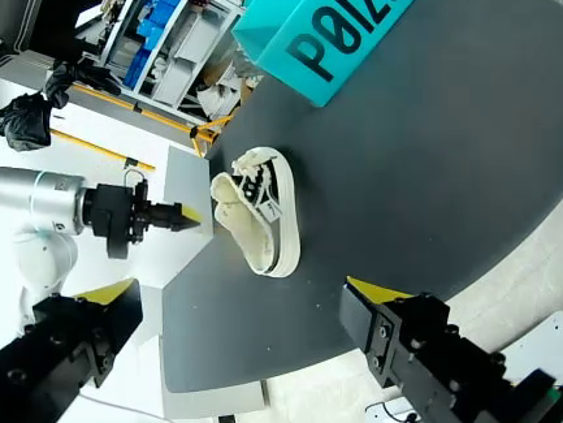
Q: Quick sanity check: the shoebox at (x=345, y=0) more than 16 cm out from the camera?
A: Yes
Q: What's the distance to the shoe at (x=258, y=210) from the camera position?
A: Approximately 42.0 cm
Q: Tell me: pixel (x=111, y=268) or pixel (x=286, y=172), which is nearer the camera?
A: Pixel (x=286, y=172)
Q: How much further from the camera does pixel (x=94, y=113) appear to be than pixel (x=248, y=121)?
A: Approximately 114.8 cm
